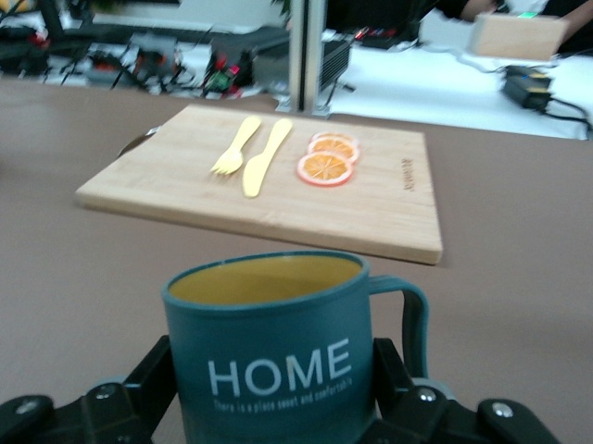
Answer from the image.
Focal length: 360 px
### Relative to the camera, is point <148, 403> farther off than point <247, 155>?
no

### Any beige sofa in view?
no

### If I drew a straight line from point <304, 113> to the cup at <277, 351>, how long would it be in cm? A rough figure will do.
roughly 48 cm

